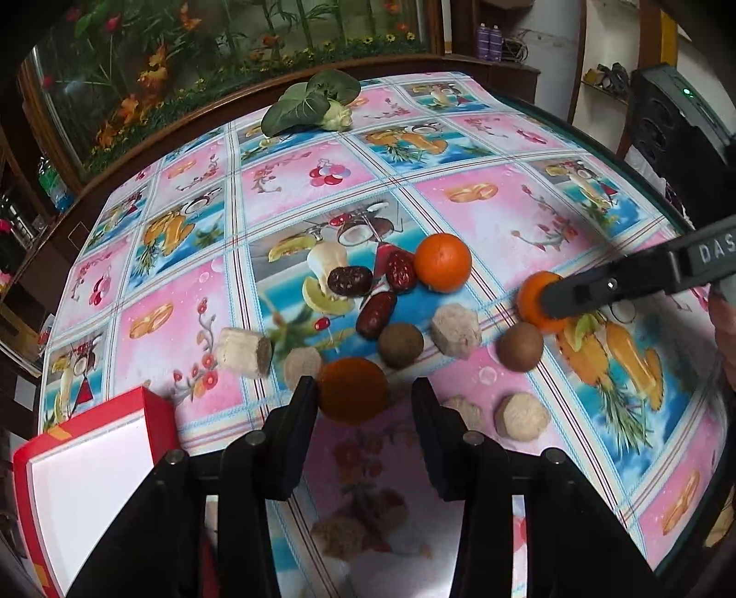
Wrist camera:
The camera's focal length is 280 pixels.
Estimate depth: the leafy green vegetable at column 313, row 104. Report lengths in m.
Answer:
The leafy green vegetable at column 313, row 104 sits about 0.284 metres away.
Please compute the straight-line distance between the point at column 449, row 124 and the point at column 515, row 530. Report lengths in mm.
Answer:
roughly 416 millimetres
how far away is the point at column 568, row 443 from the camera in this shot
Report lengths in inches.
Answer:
Maybe 4.2 inches.
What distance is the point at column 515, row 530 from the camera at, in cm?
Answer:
The point at column 515, row 530 sits about 8.8 centimetres away.
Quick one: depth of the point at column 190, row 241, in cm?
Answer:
I'd say 22.6 centimetres.
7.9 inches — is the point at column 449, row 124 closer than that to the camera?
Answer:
No.
